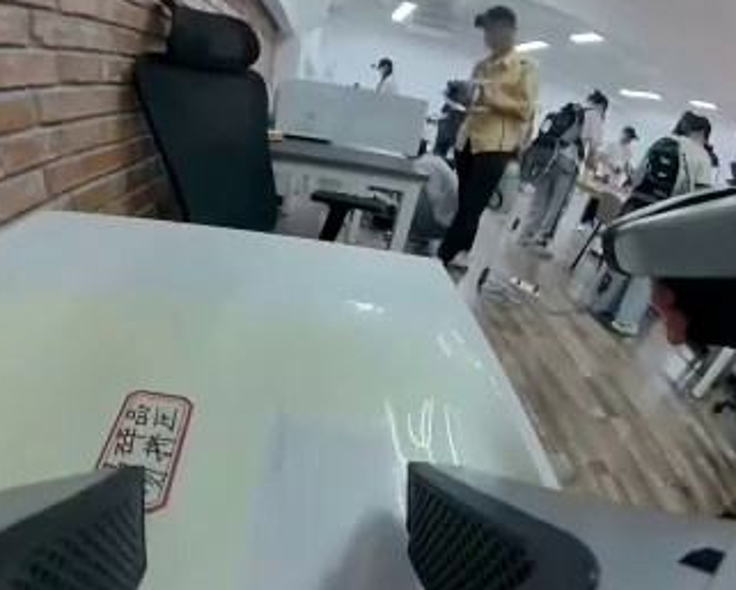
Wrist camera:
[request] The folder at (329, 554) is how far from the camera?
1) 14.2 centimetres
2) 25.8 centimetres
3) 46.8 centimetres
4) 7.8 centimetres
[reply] 1)
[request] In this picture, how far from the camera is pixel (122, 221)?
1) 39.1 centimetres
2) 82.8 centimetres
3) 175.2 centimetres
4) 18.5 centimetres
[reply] 1)
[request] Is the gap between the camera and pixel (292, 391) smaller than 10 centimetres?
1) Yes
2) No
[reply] 2)
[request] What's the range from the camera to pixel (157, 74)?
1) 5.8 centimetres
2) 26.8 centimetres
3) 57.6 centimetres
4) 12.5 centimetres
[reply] 3)
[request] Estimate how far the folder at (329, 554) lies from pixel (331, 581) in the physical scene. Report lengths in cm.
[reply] 1.3 centimetres
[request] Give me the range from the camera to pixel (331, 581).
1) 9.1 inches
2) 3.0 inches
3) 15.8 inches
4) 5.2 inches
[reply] 4)
